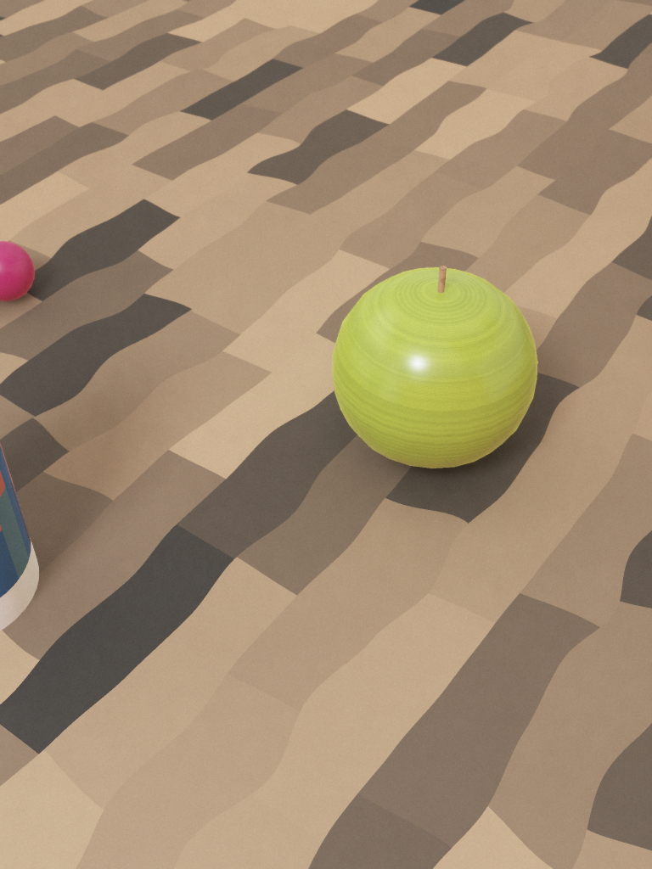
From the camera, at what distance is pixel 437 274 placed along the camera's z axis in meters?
0.37

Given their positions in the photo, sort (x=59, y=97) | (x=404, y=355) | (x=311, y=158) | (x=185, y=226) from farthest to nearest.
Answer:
1. (x=59, y=97)
2. (x=311, y=158)
3. (x=185, y=226)
4. (x=404, y=355)

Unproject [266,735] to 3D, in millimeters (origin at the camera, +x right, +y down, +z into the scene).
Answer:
(-19, 95, 315)

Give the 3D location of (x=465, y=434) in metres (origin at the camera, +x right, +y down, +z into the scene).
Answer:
(0.051, 0.000, 0.360)

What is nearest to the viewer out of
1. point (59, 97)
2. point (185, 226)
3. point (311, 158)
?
point (185, 226)

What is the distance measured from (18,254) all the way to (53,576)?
0.18m

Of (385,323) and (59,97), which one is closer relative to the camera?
(385,323)

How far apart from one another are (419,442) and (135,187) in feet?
0.93

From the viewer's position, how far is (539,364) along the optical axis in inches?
17.64

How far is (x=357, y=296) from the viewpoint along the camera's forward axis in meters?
0.49

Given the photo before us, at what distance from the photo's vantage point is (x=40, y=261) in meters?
0.51

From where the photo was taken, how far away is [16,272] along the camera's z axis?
0.47 m

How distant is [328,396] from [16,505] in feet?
0.49

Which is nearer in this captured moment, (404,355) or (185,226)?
(404,355)

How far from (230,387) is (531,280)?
0.17 meters

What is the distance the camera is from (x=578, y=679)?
0.33 m

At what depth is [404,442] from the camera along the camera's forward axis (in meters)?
0.36

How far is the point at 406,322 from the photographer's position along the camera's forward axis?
0.36 meters

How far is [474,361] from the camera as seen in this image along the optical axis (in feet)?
1.15

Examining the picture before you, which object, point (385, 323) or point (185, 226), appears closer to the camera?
point (385, 323)

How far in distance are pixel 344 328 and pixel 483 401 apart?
0.06 m

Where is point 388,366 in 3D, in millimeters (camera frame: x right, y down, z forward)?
(22, -24, 355)

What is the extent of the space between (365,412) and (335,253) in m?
0.17
